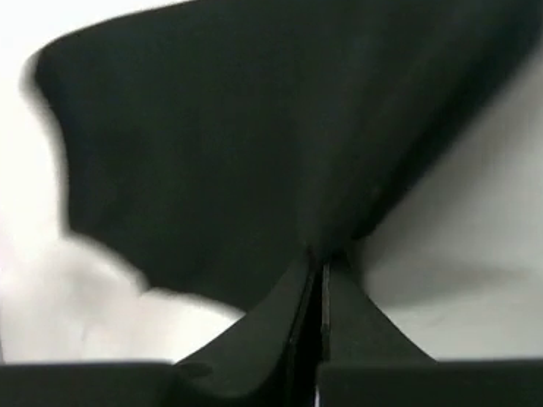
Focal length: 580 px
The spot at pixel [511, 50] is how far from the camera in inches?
~7.1 inches.
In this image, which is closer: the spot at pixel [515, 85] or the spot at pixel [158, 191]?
The spot at pixel [515, 85].
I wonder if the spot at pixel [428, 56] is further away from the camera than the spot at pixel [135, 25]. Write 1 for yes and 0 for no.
0
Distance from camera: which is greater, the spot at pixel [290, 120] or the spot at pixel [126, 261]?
The spot at pixel [126, 261].
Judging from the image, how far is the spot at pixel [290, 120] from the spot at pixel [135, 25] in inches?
~5.8 inches.
